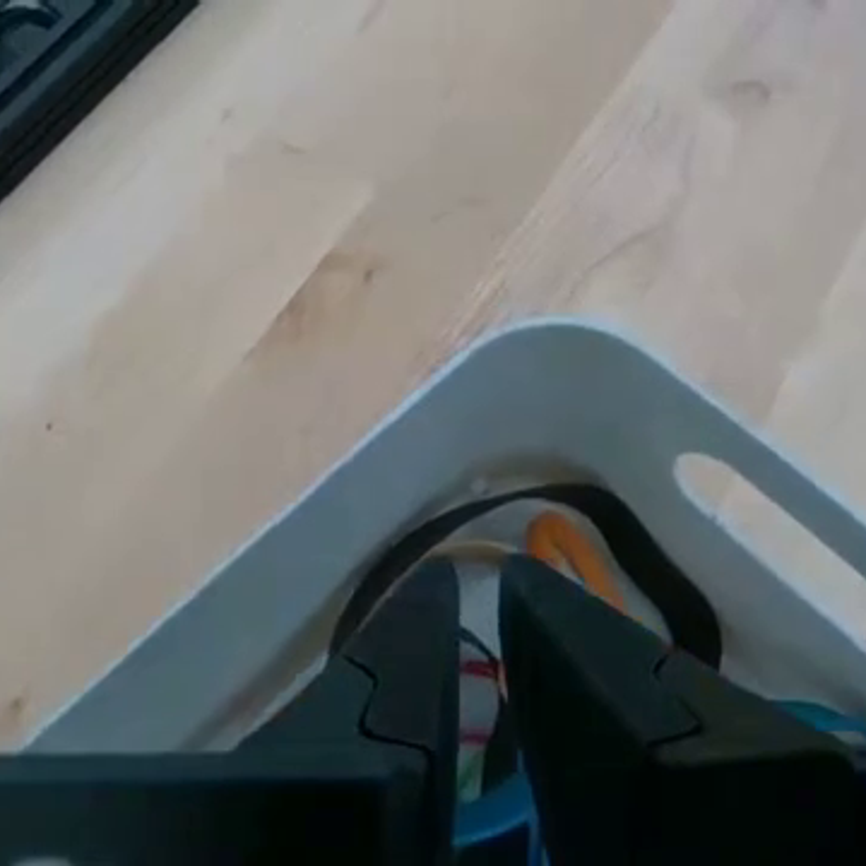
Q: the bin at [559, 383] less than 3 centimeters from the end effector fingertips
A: Nope.
